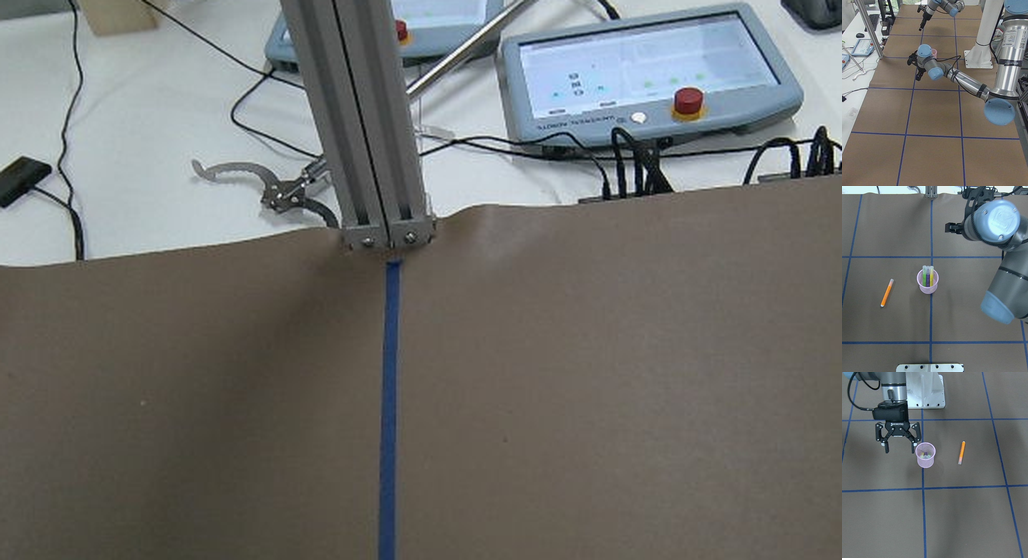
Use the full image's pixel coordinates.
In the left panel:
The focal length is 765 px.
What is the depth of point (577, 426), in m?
0.480
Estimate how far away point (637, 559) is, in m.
0.425
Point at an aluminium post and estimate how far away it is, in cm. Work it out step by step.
Position in the image: (363, 111)
Endpoints: (313, 120), (410, 101)
Apparent span = sqrt((410 - 313)^2 + (120 - 101)^2) = 99 px
Real span ≈ 6.5 cm
Distance = focal length * real span / apparent span = 765 * 6.5 / 99 = 50.2 cm
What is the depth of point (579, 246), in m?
0.580
